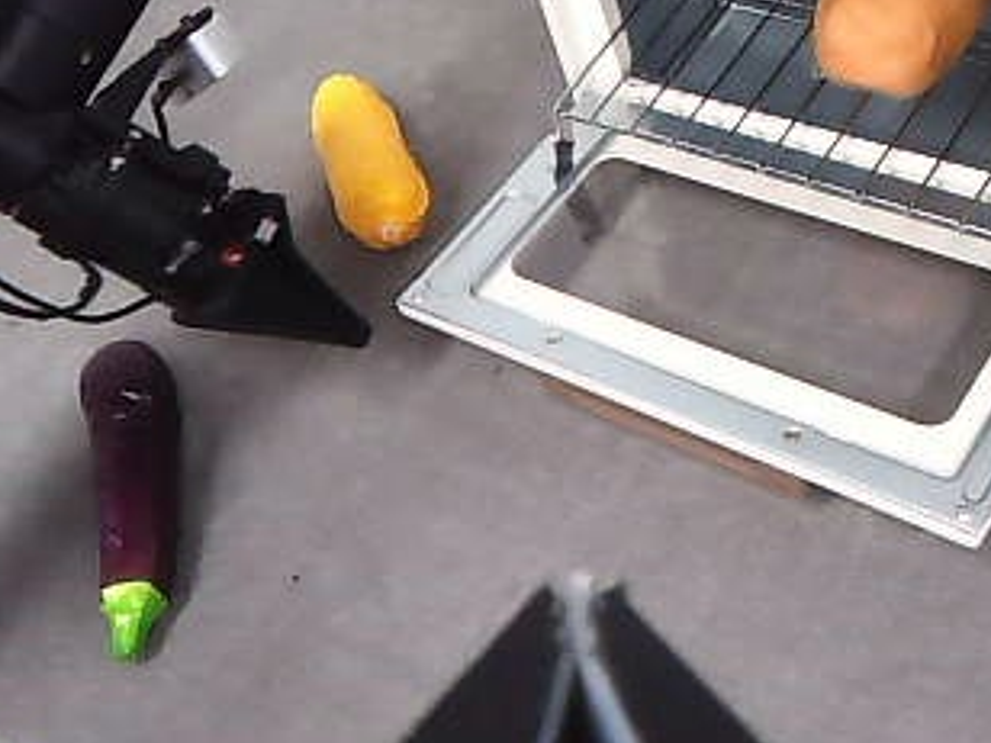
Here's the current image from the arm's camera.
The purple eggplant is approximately 35 mm in width.
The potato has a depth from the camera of 587 mm.
